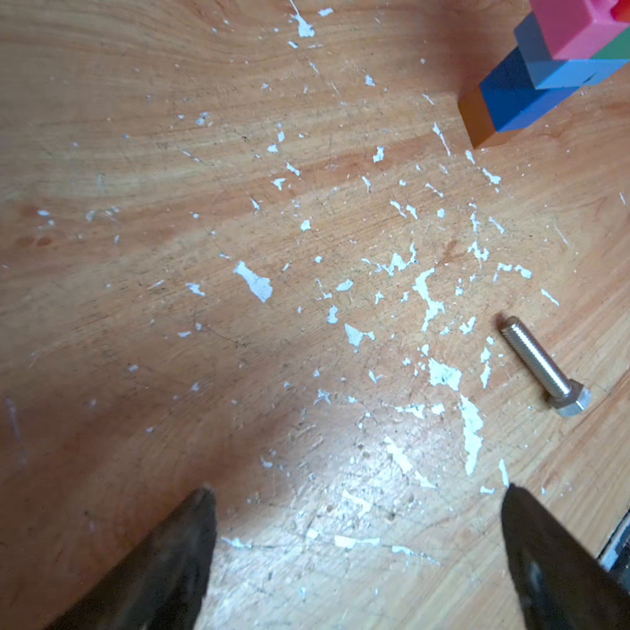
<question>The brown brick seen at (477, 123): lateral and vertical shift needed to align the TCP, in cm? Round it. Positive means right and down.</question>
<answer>(+8, -8)</answer>
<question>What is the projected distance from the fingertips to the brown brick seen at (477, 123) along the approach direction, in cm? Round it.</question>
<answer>20</answer>
